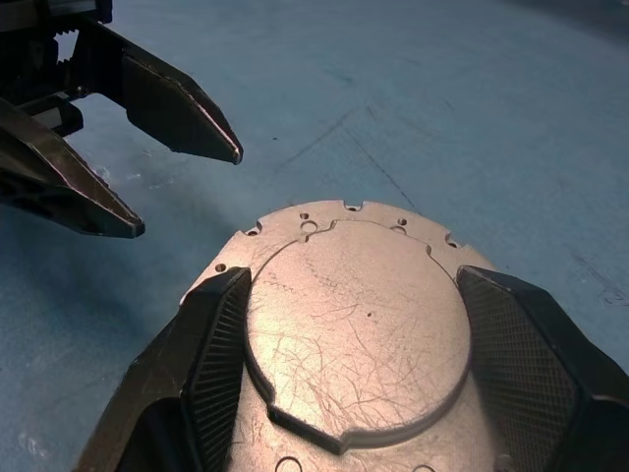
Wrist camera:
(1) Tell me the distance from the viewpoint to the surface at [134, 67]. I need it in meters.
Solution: 0.128
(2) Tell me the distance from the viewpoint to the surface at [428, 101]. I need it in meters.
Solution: 0.254
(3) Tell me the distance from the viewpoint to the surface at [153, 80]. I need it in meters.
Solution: 0.126
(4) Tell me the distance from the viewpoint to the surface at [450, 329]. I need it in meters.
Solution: 0.095
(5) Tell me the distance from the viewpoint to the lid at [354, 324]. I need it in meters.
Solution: 0.094
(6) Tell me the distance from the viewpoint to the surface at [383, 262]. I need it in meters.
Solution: 0.108
